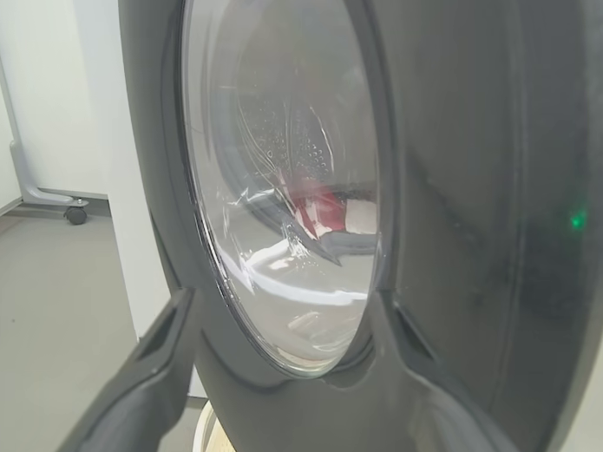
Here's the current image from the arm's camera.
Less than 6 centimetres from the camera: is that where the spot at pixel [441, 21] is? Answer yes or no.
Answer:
no
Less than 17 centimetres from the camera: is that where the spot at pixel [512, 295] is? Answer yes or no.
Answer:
yes
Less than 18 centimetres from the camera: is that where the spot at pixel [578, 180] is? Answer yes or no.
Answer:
yes
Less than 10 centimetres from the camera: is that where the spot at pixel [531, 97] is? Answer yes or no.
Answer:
yes
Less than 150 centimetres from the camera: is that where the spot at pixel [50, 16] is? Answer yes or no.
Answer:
yes
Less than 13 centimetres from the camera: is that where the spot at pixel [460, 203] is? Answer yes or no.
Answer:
yes
